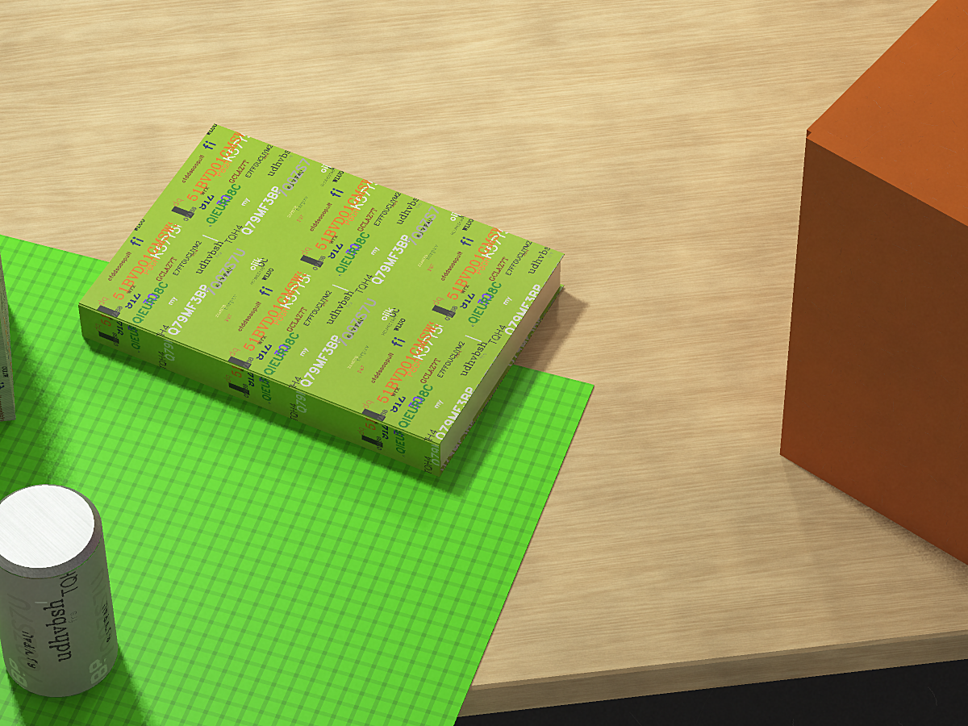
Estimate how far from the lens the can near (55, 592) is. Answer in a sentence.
Measured from the camera, the can near (55, 592) is 2.15 m away.
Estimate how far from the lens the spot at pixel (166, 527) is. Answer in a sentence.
Measured from the camera, the spot at pixel (166, 527) is 2.31 m away.
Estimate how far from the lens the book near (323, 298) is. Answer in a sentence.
Measured from the camera, the book near (323, 298) is 2.39 m away.
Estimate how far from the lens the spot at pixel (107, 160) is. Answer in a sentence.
Measured from the camera, the spot at pixel (107, 160) is 2.51 m away.
